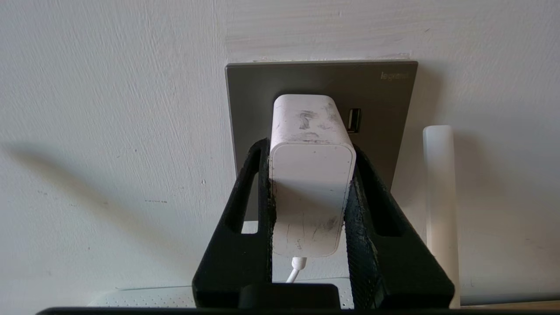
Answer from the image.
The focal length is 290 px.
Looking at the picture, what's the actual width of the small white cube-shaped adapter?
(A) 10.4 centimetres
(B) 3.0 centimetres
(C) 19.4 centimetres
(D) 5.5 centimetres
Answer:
B
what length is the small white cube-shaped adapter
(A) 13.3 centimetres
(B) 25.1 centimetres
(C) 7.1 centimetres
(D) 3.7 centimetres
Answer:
C
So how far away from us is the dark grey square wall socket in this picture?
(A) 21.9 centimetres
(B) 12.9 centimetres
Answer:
B
